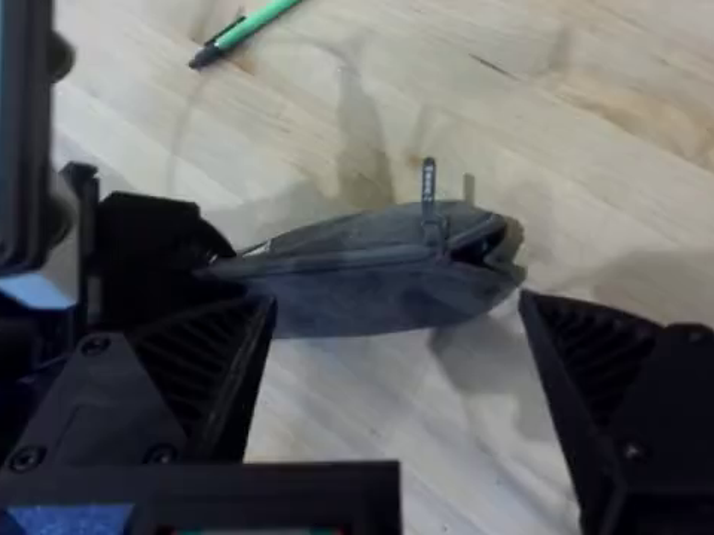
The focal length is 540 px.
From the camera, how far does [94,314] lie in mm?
283

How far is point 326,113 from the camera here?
427 mm

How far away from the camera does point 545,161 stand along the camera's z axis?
363 millimetres

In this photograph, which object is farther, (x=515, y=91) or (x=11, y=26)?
(x=515, y=91)

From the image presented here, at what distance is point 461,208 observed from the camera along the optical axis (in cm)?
34.6

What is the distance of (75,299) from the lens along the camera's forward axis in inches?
10.83

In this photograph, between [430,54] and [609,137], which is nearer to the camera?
[609,137]

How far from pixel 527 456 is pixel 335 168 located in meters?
0.25

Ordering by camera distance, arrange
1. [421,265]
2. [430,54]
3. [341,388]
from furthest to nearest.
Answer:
[341,388]
[430,54]
[421,265]

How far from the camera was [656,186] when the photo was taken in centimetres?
33.6

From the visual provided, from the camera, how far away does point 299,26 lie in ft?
1.43

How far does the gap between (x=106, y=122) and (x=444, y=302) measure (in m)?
0.37

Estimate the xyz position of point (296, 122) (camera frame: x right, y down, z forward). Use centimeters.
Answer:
(-4.8, -11.6, 43.8)

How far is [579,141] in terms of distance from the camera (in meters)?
0.35

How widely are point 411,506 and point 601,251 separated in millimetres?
228

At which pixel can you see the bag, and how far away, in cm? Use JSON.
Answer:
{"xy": [354, 268], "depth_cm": 32.5}

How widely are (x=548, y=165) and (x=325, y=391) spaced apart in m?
0.24

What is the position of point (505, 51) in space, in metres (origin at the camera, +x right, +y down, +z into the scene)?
(0.104, -0.152, 0.373)
